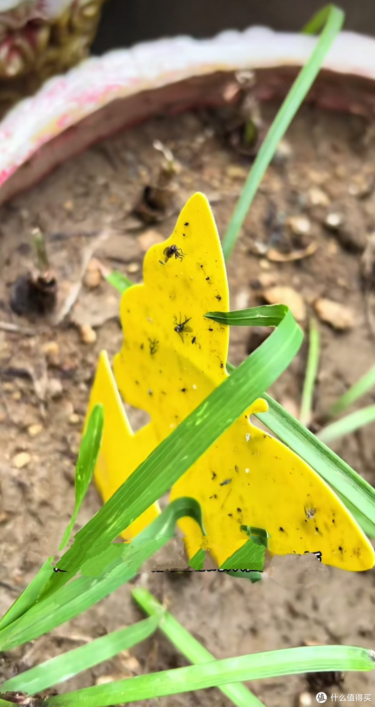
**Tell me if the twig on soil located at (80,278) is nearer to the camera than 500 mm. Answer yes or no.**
Yes.

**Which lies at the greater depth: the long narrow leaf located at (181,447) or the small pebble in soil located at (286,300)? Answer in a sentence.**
As for the long narrow leaf located at (181,447) and the small pebble in soil located at (286,300), the farther away is the small pebble in soil.

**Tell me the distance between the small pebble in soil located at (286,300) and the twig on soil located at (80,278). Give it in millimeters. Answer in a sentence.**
The distance separating the small pebble in soil located at (286,300) and the twig on soil located at (80,278) is roughly 71 mm.

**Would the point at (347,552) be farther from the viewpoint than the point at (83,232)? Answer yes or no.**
No.

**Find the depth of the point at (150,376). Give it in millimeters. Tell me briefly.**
The depth of the point at (150,376) is 205 mm.

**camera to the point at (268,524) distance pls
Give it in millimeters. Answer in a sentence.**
Looking through the camera, the point at (268,524) is about 190 mm away.

